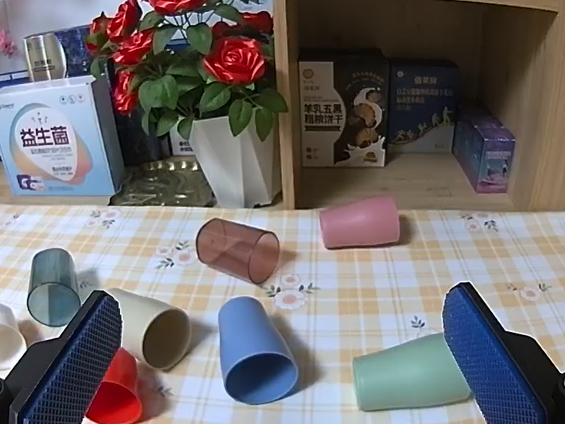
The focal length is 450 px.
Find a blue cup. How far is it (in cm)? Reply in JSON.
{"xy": [263, 381], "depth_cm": 41.4}
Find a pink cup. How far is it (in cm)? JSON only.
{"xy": [371, 222], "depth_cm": 59.3}
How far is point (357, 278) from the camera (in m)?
0.562
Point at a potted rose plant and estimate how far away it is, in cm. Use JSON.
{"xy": [191, 60], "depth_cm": 60.1}
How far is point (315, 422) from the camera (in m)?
0.373
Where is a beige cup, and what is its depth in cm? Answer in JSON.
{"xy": [167, 332], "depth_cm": 46.1}
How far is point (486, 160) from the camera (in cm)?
75.0
